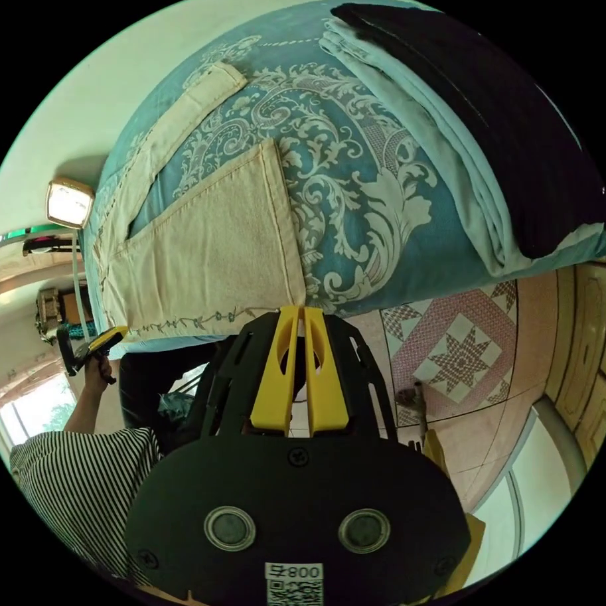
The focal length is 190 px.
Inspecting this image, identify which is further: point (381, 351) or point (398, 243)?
point (381, 351)

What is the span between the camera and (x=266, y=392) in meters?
0.07

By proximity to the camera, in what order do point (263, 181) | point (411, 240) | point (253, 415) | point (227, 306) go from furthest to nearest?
point (227, 306) > point (263, 181) > point (411, 240) > point (253, 415)

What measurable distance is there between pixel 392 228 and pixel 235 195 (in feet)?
0.60

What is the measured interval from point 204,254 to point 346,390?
0.25 metres

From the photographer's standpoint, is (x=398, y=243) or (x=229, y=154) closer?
(x=398, y=243)

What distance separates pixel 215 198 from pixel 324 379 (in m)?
0.26

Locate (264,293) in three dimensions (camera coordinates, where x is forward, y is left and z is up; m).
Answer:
(0.206, 0.043, 0.012)

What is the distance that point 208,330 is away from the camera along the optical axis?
25.4cm

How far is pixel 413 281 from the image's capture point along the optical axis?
0.539 feet

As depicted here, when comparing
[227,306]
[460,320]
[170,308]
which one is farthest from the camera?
[460,320]

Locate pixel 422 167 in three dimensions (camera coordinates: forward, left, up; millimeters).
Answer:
(127, -111, 128)

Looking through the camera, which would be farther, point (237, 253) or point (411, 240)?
point (237, 253)

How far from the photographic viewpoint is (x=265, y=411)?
2.35 inches

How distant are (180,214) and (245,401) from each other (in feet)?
1.02

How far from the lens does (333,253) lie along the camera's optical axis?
17.3cm

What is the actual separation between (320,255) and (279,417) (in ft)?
0.49

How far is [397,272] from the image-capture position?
6.38 inches

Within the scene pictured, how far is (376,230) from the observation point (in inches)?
6.15

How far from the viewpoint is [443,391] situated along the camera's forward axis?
2.003 ft

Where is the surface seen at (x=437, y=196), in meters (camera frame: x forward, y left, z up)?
(0.129, -0.122, 0.099)

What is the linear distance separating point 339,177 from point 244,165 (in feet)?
0.40

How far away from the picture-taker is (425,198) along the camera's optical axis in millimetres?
134
